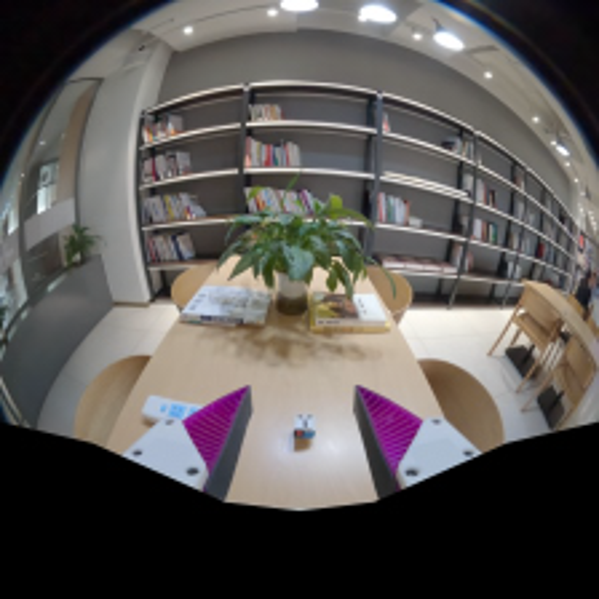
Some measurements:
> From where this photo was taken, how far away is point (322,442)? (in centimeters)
Roughly 35.0 centimeters from the viewpoint.
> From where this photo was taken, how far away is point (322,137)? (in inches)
That's 66.5 inches.
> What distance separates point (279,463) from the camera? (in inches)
Approximately 12.2 inches.
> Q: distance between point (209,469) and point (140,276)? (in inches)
98.9 inches or so.
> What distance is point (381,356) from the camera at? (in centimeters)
It's roughly 54.7 centimeters from the lens.
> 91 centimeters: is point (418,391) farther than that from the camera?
No
